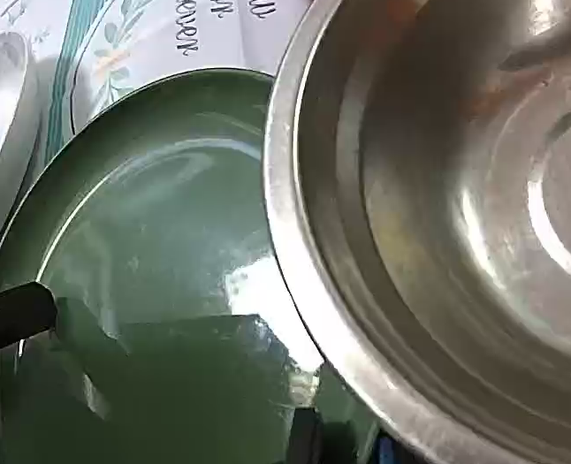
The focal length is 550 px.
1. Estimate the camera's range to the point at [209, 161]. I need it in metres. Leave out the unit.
0.174
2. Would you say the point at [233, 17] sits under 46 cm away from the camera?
yes
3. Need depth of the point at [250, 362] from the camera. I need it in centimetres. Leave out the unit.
14.2
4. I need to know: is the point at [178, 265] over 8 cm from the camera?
yes
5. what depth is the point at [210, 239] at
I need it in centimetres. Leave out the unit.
16.4
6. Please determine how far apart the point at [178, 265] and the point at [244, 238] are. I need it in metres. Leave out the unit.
0.025
